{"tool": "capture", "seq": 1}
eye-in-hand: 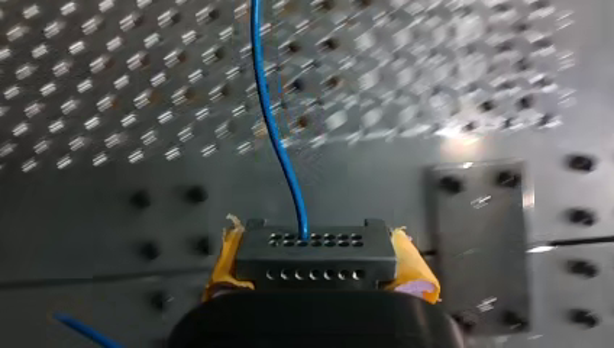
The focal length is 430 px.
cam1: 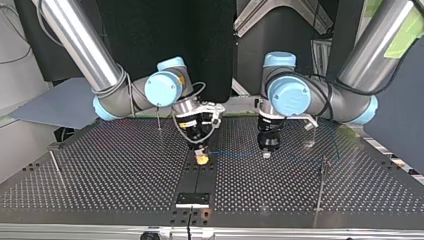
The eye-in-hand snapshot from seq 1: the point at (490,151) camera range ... 24 cm
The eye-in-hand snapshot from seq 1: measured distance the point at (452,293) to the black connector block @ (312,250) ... 16 cm
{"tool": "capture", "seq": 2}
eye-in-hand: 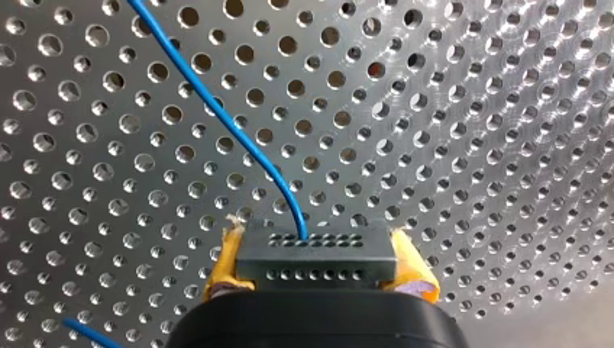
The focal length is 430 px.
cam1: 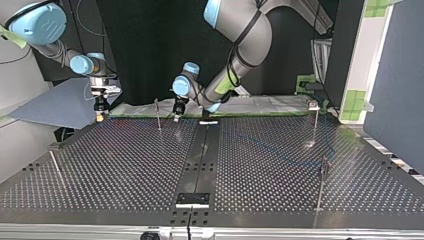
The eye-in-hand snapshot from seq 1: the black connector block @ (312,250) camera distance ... 11 cm
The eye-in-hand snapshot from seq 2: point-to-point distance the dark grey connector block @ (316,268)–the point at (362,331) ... 3 cm
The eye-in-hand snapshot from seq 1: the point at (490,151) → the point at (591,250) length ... 8 cm
